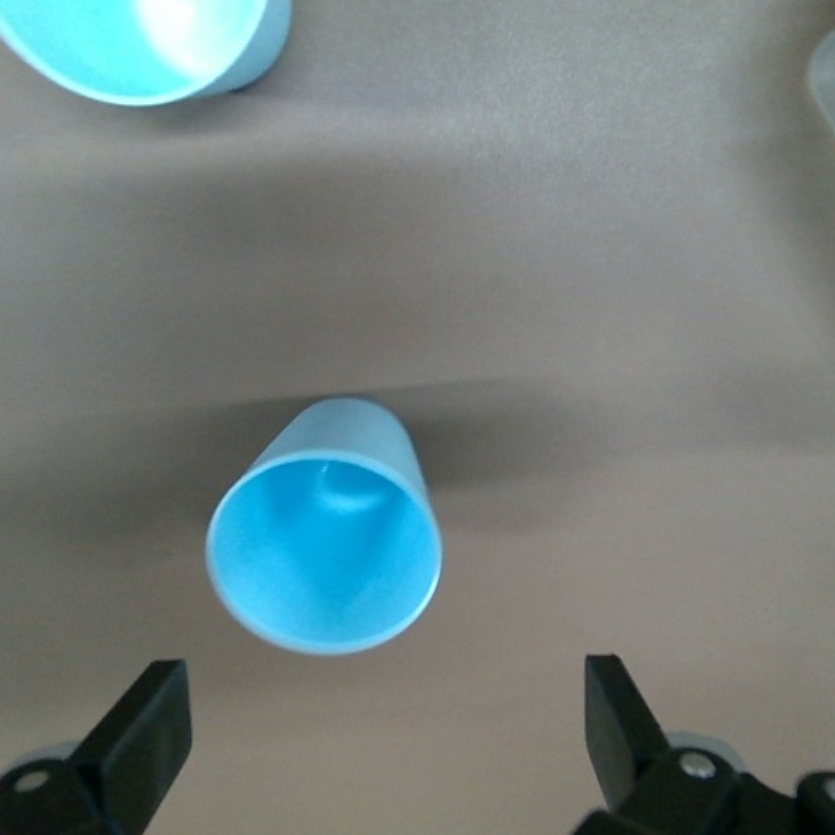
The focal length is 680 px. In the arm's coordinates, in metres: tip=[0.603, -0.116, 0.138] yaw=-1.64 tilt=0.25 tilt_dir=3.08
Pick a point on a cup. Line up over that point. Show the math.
Cup: pixel (322, 547)
Going straight down, the gripper lands at: (405, 440)
Offset right in the image ≈ -0.034 m
Offset up in the image ≈ -0.033 m
Image right, in the arm's axes = (cos(yaw), sin(yaw)) = (cos(-1.64), sin(-1.64)) = (-0.069, -0.998)
Image up, in the arm's axes = (-sin(yaw), cos(yaw)) = (0.998, -0.069)
Move = offset right × image right + offset up × image up = -0.034 × (-0.069, -0.998) + (-0.033) × (0.998, -0.069) = (-0.031, 0.036) m
Target = tip + move = (0.603, -0.116) + (-0.031, 0.036) = (0.572, -0.080) m
Length of the move = √((-0.031)² + 0.036²) = 0.048 m
Lined up already (within 0.02 m)? 0.048 ≥ 0.02, so no
